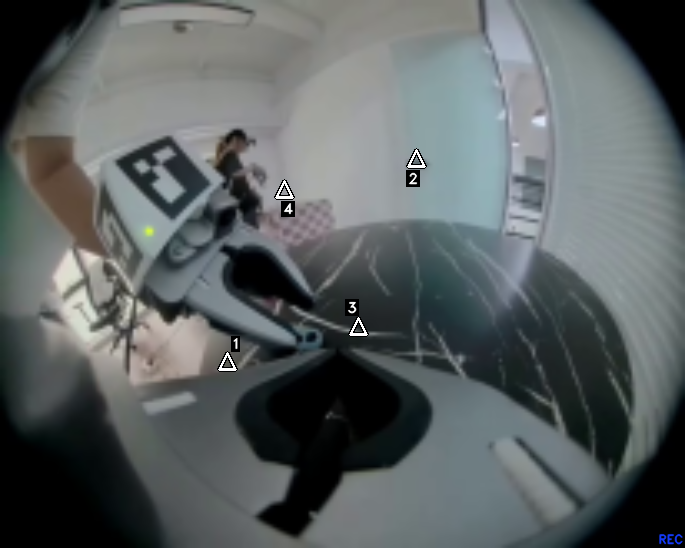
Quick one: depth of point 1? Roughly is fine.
7 inches.
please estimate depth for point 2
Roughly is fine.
53 inches.
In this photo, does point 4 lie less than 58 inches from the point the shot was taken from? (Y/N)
N.
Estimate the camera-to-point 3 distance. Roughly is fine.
8 inches.
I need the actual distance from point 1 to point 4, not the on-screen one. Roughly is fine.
131 inches.
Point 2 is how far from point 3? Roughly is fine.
71 inches.
